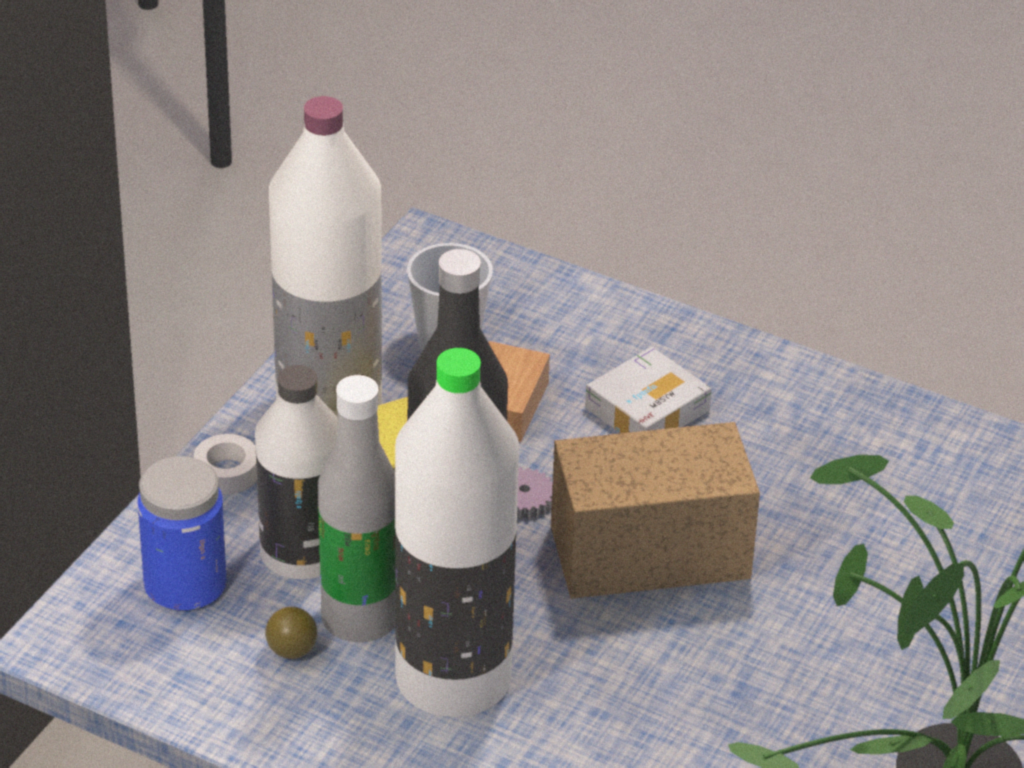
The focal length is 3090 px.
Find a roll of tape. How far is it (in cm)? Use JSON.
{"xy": [234, 452], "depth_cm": 252.0}
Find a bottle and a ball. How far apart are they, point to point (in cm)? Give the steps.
Bottle: at (292, 473), depth: about 235.0 cm
Ball: at (291, 632), depth: about 233.1 cm
Difference across the image: about 11.9 cm
Depth difference = 235.0 - 233.1 = 1.9 cm
Total distance = sqrt(difference across the image^2 + depth difference^2) = sqrt(11.9^2 + 1.9^2) = 12.1 cm
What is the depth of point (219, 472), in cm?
248.7
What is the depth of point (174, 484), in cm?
233.8
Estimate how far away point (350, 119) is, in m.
4.061
